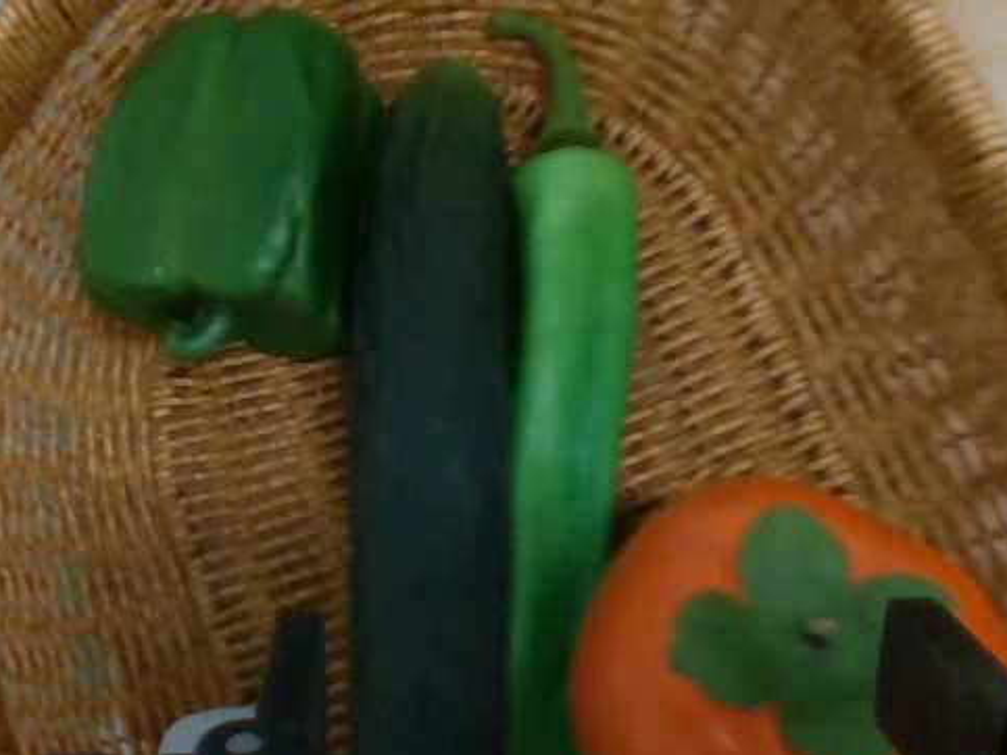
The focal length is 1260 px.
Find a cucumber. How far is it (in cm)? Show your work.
Position in the image: (434, 416)
Endpoints: (355, 449), (509, 449)
Apparent span = 509 - 355 = 154 px
Physical span ~ 3.4 cm
Distance from the camera = focal length * physical span / apparent span = 1260 * 3.4 / 154 = 27.8 cm
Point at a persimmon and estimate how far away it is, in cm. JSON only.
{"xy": [768, 647], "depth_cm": 23.6}
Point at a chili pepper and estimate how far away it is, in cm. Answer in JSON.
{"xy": [572, 416], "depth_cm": 29.3}
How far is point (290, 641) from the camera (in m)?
0.17
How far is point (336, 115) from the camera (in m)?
0.30
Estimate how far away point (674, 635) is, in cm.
24.2
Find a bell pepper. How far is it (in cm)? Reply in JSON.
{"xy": [224, 178], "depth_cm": 29.2}
